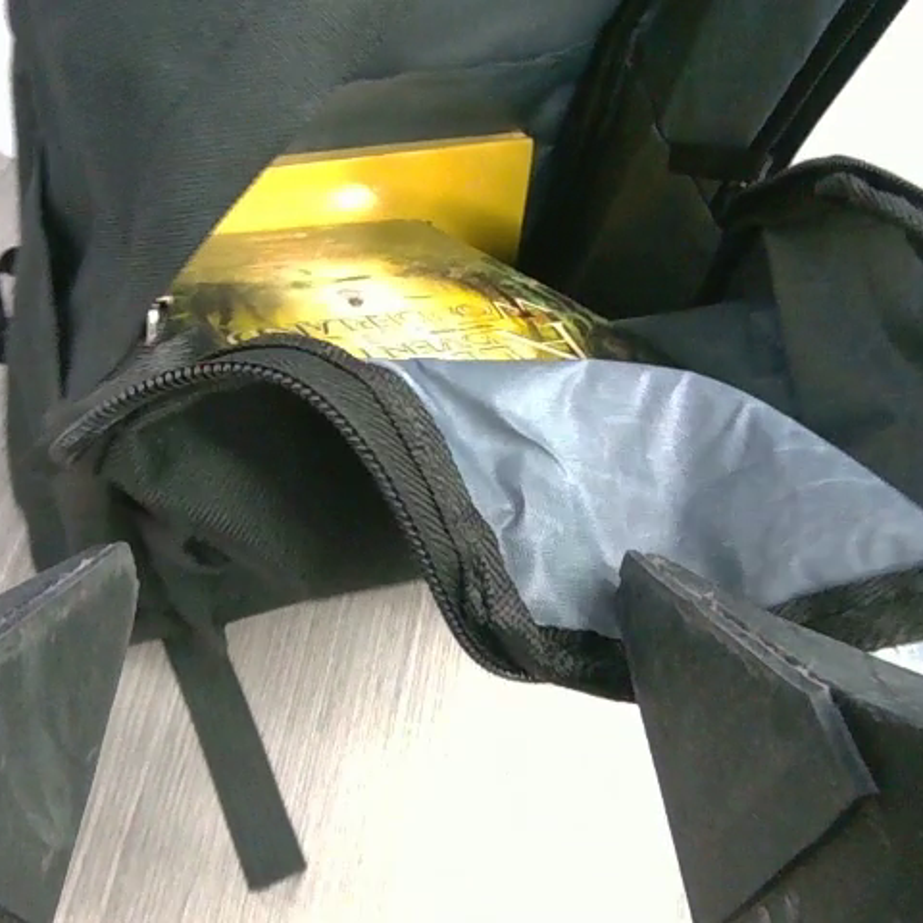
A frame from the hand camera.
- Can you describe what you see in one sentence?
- A dark backpack with a grey lining lies on a pale surface with yellow book-like items inside it, and two dark gripper fingers are at the lower edges of the view.
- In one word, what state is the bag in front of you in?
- Open
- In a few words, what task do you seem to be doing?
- Packing or unpacking a backpack
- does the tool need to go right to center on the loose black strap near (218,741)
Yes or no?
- No
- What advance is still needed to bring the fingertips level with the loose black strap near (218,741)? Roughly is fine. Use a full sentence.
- In the gripper's forward direction, the gap from the tips to the loose black strap near (218,741) measures 0.06m.
